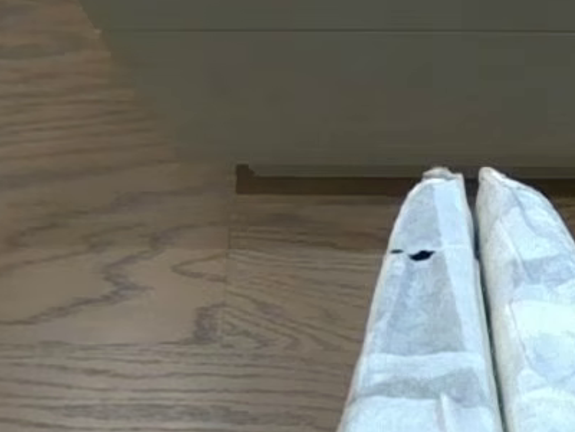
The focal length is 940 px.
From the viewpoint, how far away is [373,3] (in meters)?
0.620

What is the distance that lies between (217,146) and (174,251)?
16.6cm

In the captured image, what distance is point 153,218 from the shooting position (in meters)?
1.028

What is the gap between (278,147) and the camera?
89.1 centimetres

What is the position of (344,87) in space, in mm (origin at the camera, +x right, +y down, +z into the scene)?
(49, -102, 753)

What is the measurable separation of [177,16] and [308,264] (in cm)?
39.4

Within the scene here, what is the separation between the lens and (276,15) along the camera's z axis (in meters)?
0.646

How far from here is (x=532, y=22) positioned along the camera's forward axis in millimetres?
631

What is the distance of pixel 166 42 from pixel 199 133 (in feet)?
0.574

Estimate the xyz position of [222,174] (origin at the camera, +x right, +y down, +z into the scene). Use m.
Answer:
(-0.065, -0.043, 1.031)

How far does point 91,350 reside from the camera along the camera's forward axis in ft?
3.248

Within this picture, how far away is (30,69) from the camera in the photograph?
110.7 centimetres

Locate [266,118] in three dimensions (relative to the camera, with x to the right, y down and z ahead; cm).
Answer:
(-1.4, -8.3, 82.2)

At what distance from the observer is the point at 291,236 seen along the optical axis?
100.1 centimetres

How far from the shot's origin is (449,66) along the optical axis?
27.58 inches
